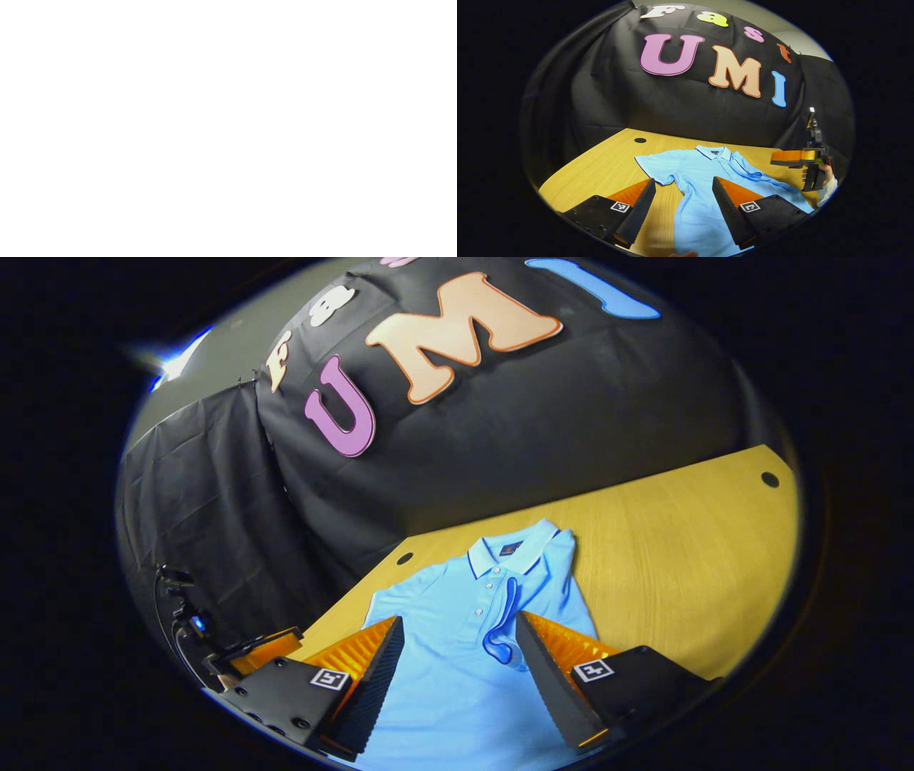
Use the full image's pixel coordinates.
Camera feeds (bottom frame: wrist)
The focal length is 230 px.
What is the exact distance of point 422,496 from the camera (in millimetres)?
574

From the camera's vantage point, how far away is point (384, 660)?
9.1 cm

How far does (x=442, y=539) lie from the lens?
576 mm

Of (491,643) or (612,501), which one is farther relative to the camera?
(612,501)

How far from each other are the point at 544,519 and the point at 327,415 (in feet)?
2.112

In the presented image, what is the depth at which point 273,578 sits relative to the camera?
2.119 ft

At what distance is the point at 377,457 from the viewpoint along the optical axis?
54.4cm

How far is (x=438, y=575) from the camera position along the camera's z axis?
41.4cm

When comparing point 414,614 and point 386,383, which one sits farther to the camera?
point 386,383

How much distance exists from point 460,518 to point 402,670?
42.8 cm

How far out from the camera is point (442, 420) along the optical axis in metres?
0.428

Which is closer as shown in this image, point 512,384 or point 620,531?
point 620,531

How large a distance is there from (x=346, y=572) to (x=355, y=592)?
17.88 inches

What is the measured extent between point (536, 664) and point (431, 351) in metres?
0.539

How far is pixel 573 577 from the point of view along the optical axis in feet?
0.800

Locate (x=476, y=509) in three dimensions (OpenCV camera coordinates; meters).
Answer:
(0.049, -0.028, 0.545)

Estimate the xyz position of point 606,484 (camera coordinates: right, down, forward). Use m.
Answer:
(0.293, -0.080, 0.374)
